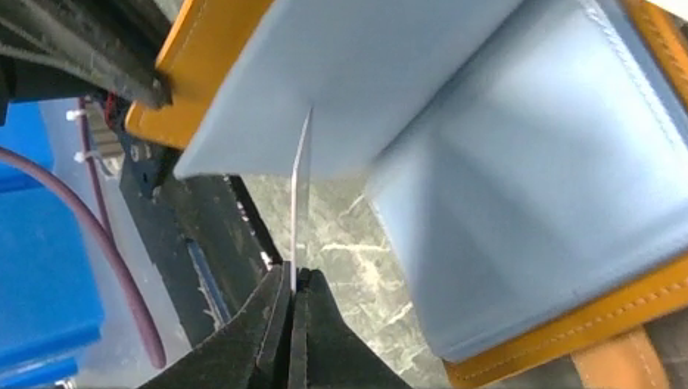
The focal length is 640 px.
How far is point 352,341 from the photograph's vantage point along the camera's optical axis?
3.83 inches

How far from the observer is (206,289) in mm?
342

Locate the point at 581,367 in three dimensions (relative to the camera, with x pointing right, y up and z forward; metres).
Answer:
(0.058, -0.042, 0.158)

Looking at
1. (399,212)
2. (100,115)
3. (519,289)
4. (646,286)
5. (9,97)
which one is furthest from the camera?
(100,115)

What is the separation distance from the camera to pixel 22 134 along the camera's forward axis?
0.550 meters

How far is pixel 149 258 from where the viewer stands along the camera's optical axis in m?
0.409

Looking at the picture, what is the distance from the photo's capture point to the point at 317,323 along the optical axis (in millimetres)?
105

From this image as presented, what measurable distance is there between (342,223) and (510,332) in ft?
0.302

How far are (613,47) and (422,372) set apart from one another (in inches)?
5.05

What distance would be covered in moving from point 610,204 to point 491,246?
3.5 cm

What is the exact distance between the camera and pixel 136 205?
0.411 m

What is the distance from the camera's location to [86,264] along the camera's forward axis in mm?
544

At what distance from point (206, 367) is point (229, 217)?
0.759 ft

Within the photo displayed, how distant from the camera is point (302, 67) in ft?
0.480

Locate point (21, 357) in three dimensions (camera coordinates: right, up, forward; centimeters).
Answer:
(-25.6, -12.9, 49.4)

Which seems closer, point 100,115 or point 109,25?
point 109,25

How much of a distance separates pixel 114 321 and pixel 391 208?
1.292 ft

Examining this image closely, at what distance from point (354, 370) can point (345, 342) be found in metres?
0.012

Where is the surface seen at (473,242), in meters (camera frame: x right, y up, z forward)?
(0.034, -0.013, 0.170)

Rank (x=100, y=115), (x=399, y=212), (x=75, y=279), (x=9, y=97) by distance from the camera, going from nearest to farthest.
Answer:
(x=399, y=212) → (x=9, y=97) → (x=100, y=115) → (x=75, y=279)

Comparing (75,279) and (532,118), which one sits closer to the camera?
(532,118)

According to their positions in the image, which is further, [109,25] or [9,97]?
[9,97]

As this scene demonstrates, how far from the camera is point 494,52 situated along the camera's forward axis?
158 mm
